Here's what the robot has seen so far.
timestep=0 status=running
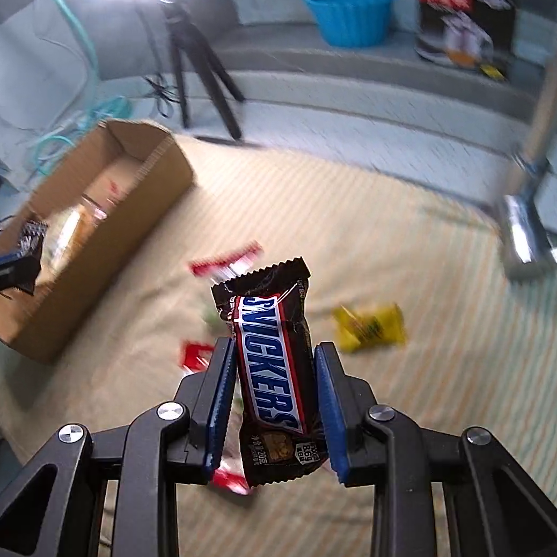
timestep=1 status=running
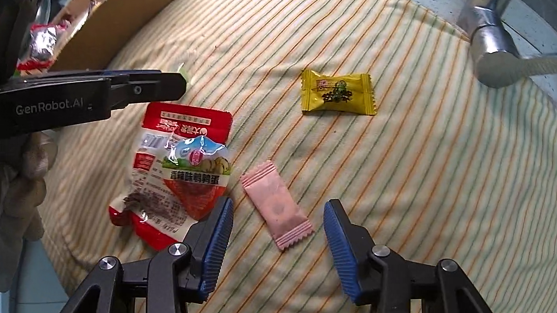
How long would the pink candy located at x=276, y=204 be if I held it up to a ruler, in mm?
I'd put the pink candy located at x=276, y=204 at 51 mm.
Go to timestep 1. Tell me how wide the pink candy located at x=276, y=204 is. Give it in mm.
Just about 21 mm.
